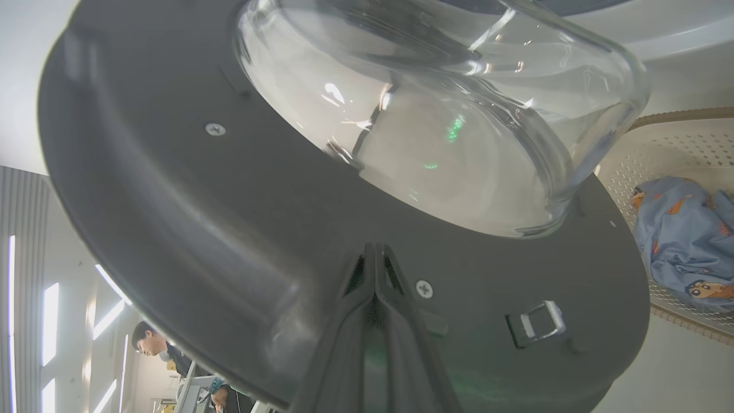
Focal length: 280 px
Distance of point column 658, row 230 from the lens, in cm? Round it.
37 centimetres.
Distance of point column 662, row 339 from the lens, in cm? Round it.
38 centimetres.
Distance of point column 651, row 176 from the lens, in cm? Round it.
40 centimetres.
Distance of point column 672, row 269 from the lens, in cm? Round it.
33 centimetres.
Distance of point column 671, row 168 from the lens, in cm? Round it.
37 centimetres.
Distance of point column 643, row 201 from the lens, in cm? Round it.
42 centimetres.
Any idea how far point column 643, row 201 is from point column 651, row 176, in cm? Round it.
4 centimetres.
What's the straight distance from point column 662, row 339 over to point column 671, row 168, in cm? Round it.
24 centimetres.
